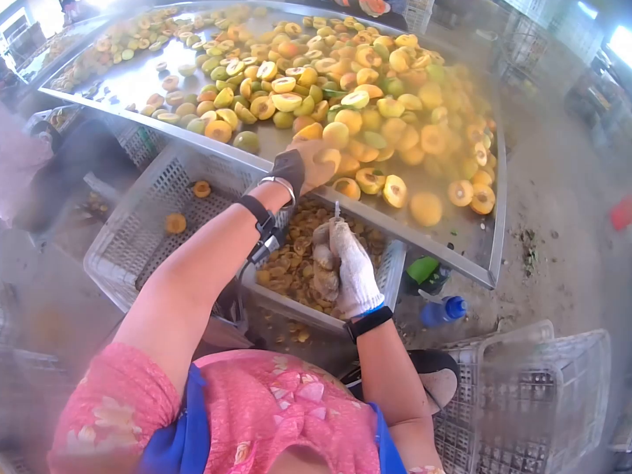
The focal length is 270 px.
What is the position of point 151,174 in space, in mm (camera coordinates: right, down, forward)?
(-495, -191, 690)

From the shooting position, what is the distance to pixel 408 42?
0.597m

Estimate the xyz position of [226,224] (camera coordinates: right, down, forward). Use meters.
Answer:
(-0.117, -0.016, 0.340)

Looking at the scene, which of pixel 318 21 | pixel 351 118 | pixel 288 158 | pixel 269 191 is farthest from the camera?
pixel 318 21

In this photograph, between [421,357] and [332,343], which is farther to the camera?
[332,343]

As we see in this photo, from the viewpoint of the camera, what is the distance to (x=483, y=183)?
54.2 centimetres

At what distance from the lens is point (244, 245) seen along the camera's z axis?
358 mm

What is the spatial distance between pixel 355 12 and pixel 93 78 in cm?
125.9

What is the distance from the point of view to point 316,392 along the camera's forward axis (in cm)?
28.2

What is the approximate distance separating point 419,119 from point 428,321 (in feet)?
2.001

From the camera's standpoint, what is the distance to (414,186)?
0.588 m

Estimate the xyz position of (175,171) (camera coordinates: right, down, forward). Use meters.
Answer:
(-0.462, -0.217, 0.781)

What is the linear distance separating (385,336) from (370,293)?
0.224ft

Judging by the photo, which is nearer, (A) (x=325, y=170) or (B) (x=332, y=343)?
(A) (x=325, y=170)

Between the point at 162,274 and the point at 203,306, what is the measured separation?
6.2 cm

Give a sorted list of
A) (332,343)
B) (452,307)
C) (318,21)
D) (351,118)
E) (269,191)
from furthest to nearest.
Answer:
(318,21) > (332,343) > (452,307) > (351,118) > (269,191)

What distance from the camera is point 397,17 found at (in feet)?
2.965

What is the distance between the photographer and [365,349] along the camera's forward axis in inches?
14.43

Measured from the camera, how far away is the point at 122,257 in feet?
2.280

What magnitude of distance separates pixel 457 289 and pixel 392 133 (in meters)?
0.655

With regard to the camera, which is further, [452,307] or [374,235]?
[374,235]

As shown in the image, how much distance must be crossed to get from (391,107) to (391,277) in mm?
392

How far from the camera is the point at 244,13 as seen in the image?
0.942m
